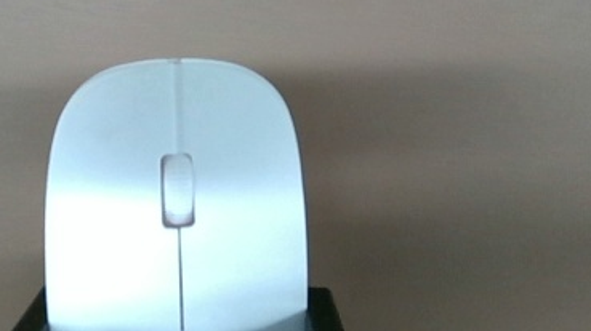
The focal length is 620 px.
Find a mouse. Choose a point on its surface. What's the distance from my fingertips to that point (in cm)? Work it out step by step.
Where the fingertips would meet: at (183, 318), depth ≈ 16.4 cm
Mouse: at (176, 219), depth ≈ 13.1 cm
Forward = object depth - fingertip depth = 13.1 - 16.4 = -3.3 cm
Right of the fingertips ≈ 0.1 cm
Down from the fingertips ≈ -3.4 cm
Distance = √(forward² + right² + down²) = √((-3.3)² + 0.1² + (-3.4)²) = 4.7 cm
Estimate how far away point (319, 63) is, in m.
0.216
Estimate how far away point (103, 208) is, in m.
0.130
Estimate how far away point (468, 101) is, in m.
0.221
